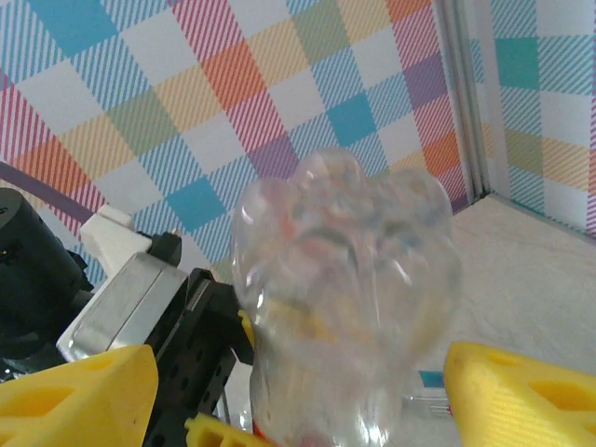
Point (479,407) — depth?
The camera is 78 mm from point (479,407).

Check whether point (216,201) lies at a greater depth than point (476,386). Return a boolean.
true

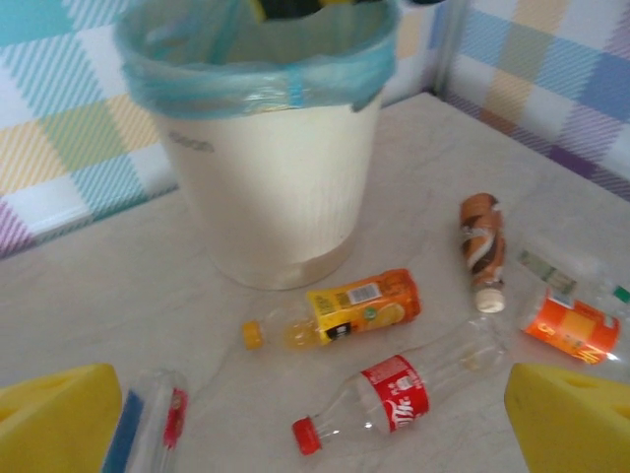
Point (20,146) — depth?
The camera is 505 mm from point (20,146).

Check whether point (272,128) lies at a greater depth than point (517,159). Return a boolean.
false

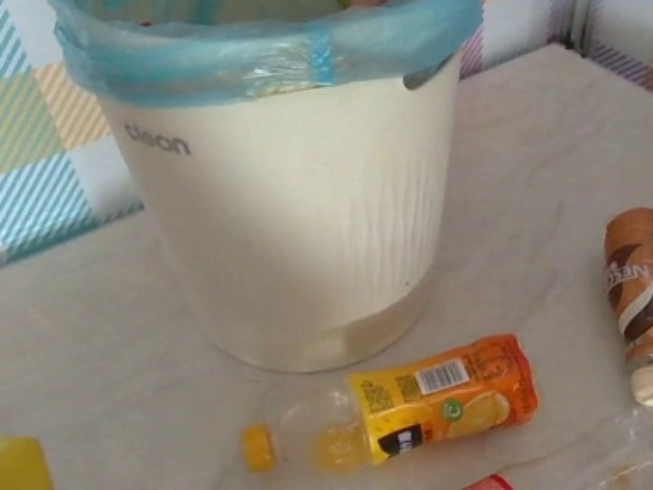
Point (60,126) — depth?
The camera is 639 mm from point (60,126).

Check whether point (196,41) lies at a greater depth than point (72,468). Return a boolean.
false

